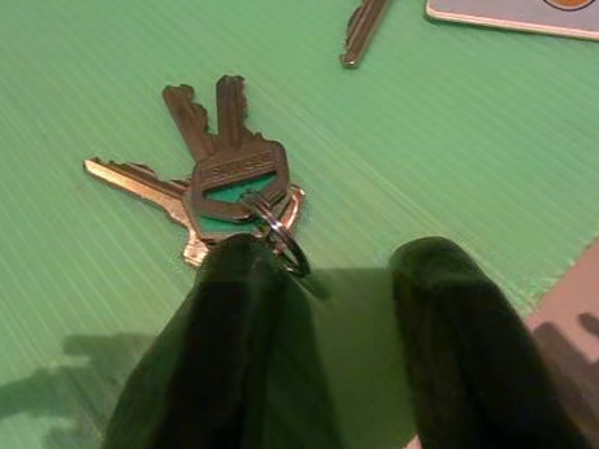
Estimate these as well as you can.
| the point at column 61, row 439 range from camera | 0.107 meters. |
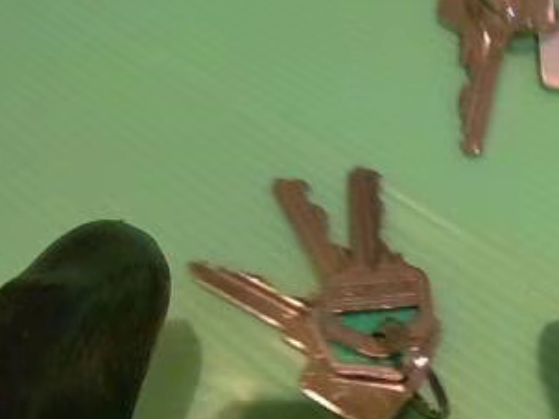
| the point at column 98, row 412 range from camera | 0.081 meters. |
